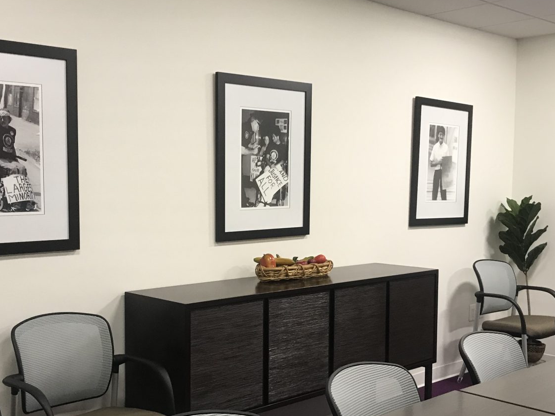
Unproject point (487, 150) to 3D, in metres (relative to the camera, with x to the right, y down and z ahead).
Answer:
(1.73, -0.47, 5.96)

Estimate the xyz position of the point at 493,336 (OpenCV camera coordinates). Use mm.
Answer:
(953, 571, 3134)

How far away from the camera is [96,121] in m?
3.40

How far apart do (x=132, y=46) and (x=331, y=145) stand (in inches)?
62.0

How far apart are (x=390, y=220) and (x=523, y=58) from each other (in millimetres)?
2158

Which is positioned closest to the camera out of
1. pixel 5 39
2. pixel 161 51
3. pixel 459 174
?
pixel 5 39

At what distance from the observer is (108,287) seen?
11.4ft

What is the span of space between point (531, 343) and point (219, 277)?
2.85 metres

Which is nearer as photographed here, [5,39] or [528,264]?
[5,39]

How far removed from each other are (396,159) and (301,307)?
5.92 ft

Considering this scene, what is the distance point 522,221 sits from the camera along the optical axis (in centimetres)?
583

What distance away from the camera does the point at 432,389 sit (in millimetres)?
5292

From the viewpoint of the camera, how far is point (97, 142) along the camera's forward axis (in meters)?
3.40

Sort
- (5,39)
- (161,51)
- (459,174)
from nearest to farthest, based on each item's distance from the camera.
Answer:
1. (5,39)
2. (161,51)
3. (459,174)

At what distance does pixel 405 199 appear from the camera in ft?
17.1

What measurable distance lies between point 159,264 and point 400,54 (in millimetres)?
2476

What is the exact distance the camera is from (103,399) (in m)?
3.43

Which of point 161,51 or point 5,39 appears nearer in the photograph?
point 5,39

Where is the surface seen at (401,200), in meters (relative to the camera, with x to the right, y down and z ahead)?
(0.89, -0.05, 5.16)

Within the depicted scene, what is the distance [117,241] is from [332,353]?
52.6 inches

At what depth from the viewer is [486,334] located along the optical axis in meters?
3.12

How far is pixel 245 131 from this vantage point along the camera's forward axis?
4051 mm

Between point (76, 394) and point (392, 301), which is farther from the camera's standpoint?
point (392, 301)
